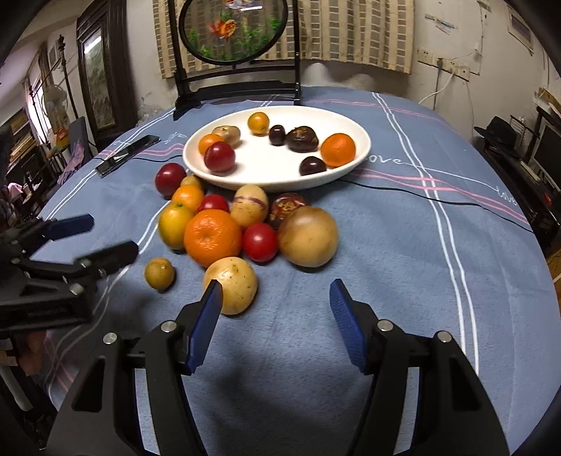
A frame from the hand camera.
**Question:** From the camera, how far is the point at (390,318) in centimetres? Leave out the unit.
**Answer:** 12.6

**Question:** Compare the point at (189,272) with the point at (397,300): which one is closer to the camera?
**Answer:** point at (397,300)

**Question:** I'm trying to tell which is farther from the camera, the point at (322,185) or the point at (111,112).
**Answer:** point at (111,112)

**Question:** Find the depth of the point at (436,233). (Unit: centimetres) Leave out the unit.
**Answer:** 17.1

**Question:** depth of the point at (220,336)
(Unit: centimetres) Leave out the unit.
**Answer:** 12.8

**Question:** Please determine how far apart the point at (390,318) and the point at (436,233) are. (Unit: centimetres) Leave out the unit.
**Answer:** 10.7

